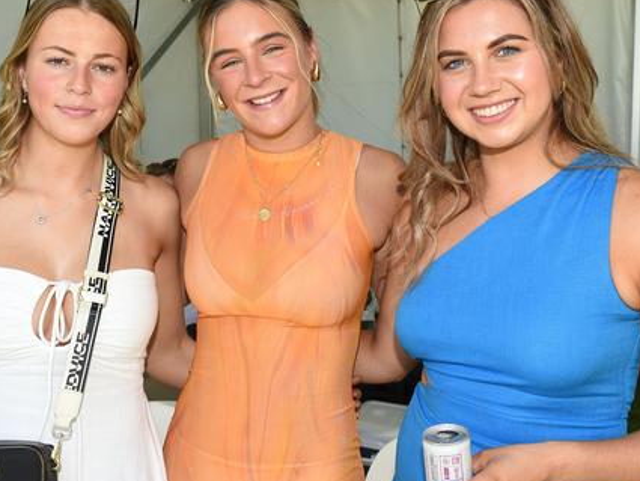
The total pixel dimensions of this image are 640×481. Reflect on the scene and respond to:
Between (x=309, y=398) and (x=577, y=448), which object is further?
(x=309, y=398)

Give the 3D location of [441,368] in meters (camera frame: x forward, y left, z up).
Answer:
(1.65, -0.23, -0.25)

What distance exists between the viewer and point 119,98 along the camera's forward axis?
1908mm

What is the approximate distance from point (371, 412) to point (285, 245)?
7.01 feet

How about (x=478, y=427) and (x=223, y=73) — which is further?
(x=223, y=73)

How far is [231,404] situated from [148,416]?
0.20m

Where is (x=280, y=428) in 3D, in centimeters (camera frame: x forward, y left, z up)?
(189, 9, -42)

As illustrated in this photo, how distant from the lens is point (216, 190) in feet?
6.88

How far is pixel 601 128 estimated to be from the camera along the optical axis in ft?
5.60

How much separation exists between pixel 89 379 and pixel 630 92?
5971 mm

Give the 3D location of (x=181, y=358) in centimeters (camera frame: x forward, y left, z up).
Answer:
(222, 36, -31)

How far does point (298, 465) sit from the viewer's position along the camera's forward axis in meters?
1.89

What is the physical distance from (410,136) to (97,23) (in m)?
0.75

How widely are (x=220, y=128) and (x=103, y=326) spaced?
6.30 metres

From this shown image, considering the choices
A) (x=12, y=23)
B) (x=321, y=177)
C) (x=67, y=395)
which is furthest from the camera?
(x=12, y=23)

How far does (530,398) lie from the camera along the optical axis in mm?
1516

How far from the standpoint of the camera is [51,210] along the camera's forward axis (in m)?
1.89

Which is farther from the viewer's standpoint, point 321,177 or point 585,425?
point 321,177

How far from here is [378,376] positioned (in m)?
2.10

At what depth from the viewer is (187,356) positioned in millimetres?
2226

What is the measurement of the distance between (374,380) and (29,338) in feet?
2.73

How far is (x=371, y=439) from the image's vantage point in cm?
354

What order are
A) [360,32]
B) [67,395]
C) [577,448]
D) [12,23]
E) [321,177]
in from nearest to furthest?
[577,448], [67,395], [321,177], [12,23], [360,32]
